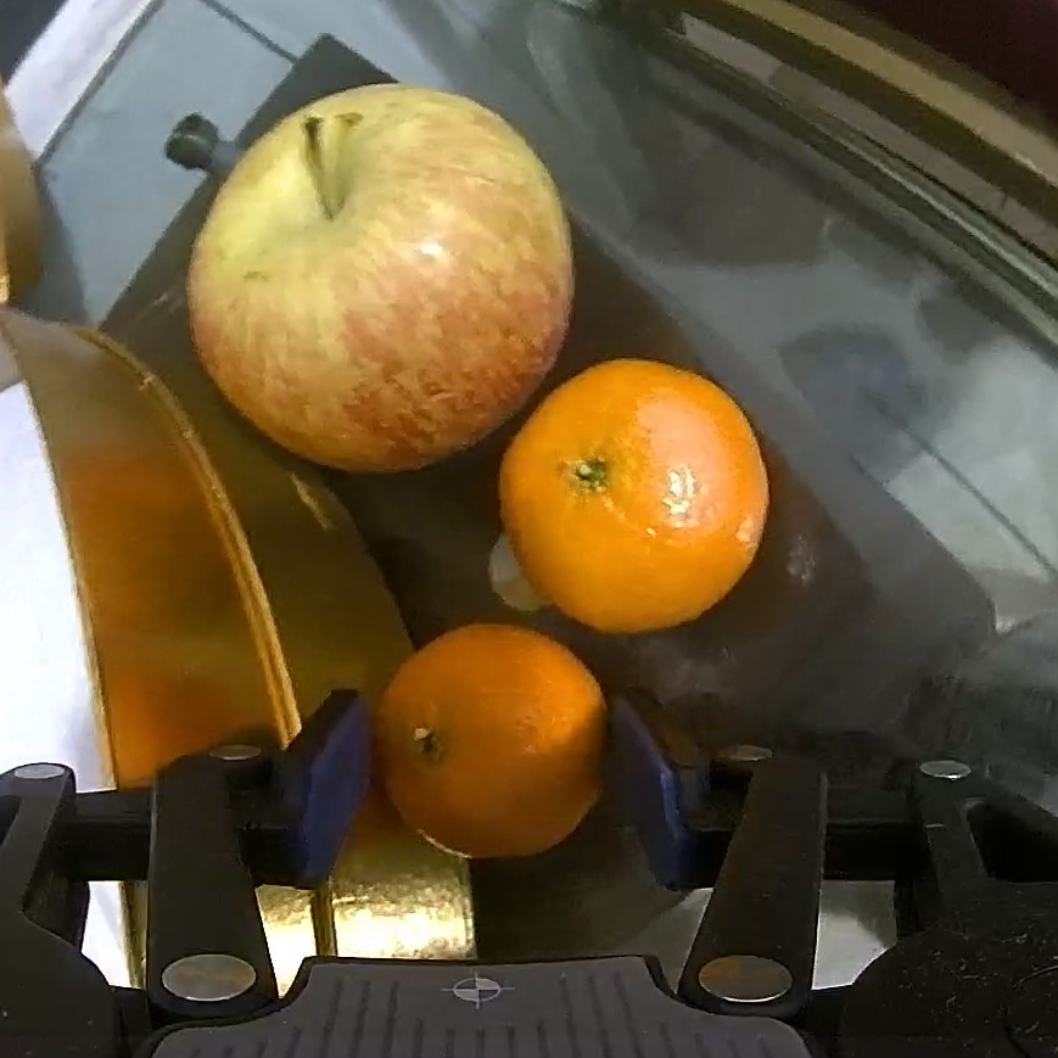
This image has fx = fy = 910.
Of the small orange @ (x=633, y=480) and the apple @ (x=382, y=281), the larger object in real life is the apple.
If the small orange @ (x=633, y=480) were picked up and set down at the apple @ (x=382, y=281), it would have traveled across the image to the left.
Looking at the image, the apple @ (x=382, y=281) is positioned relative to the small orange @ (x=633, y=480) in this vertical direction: up.
